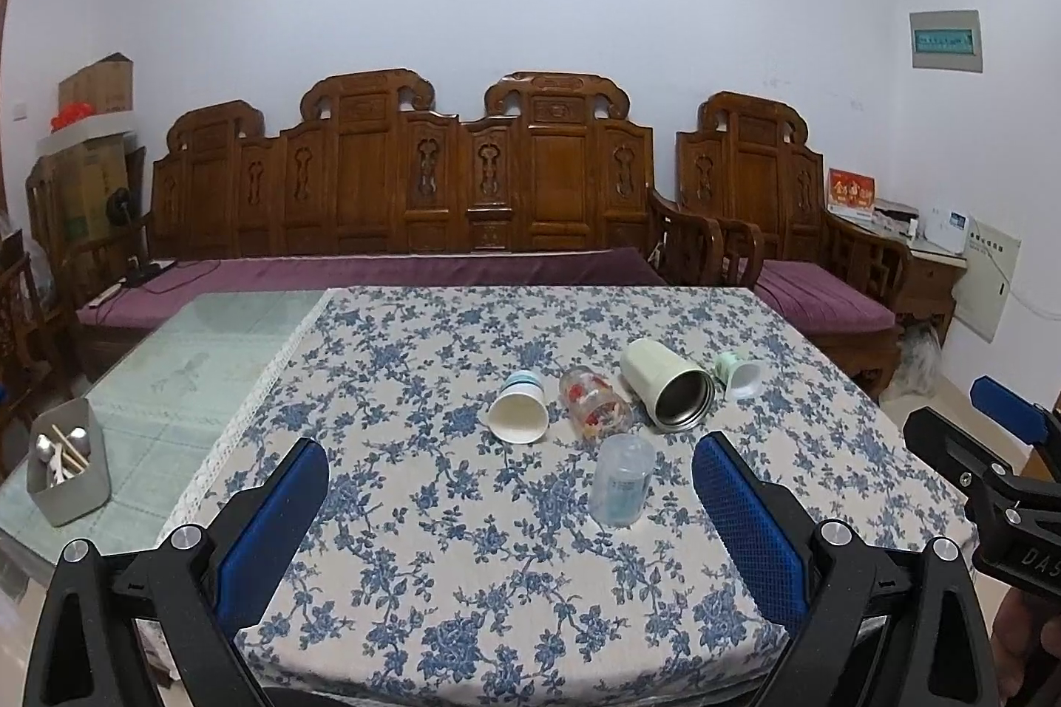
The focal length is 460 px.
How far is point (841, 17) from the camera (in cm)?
131.5
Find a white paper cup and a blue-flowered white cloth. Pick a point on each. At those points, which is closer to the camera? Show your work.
White paper cup: pixel (518, 414), depth ≈ 52.6 cm
Blue-flowered white cloth: pixel (452, 587), depth ≈ 34.9 cm
Comparison: 34.9 < 52.6
Closer to the camera: blue-flowered white cloth
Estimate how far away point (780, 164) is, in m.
1.545
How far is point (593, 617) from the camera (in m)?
0.319
